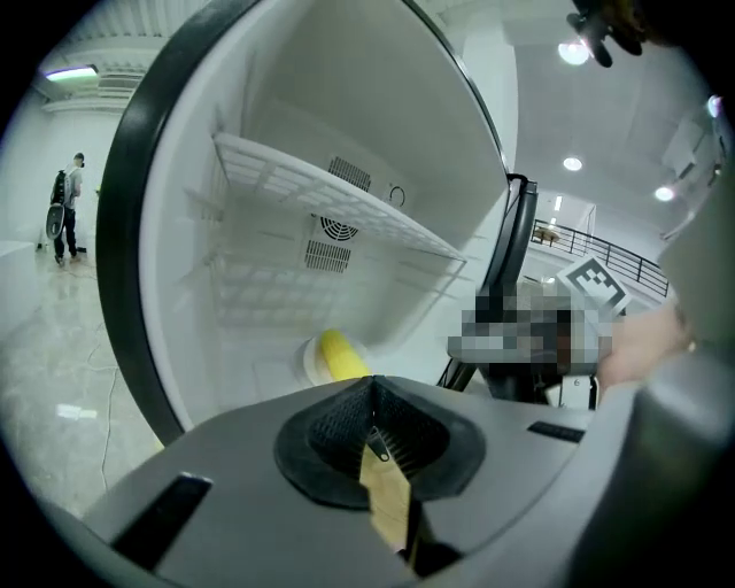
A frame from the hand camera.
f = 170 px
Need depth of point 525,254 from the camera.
About 9.6 in from the camera.
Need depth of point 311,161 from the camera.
About 8.7 in from the camera.
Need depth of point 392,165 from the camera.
About 11.9 in from the camera.
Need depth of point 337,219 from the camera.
About 10.0 in from the camera.
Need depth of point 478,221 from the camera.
About 10.8 in from the camera.
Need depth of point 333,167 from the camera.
About 9.7 in from the camera.
